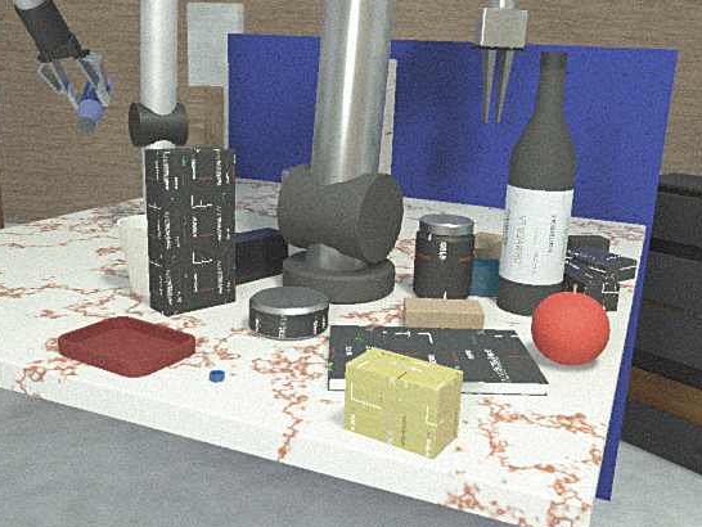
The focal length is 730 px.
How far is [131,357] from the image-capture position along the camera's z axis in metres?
0.688

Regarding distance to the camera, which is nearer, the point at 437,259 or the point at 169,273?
the point at 169,273

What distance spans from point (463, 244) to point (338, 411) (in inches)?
13.15

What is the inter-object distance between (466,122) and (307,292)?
2.696ft

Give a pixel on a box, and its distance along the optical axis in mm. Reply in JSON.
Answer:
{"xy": [403, 401], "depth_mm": 538}

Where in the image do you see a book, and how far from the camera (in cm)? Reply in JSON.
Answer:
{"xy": [453, 347], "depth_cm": 71.6}

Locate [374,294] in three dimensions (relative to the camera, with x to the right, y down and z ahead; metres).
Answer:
(0.029, 0.038, 0.878)

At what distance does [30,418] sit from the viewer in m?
1.836

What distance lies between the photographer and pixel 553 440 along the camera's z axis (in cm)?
56.8

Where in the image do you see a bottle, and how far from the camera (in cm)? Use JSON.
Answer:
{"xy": [90, 108], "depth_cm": 140.5}

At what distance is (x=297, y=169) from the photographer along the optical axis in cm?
90.6

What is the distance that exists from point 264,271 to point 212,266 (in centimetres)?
13.4

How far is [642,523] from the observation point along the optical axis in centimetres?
148.4

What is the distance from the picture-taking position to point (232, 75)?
5.547 feet

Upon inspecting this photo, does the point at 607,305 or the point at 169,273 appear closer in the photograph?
the point at 169,273

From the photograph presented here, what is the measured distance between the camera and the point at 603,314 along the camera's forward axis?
692 millimetres

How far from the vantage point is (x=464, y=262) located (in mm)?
875

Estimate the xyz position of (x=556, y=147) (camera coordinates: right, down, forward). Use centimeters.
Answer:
(22.9, -13.0, 80.4)

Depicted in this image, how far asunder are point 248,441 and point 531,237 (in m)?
0.414

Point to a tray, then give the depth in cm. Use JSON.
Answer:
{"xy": [126, 346], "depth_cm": 71.5}
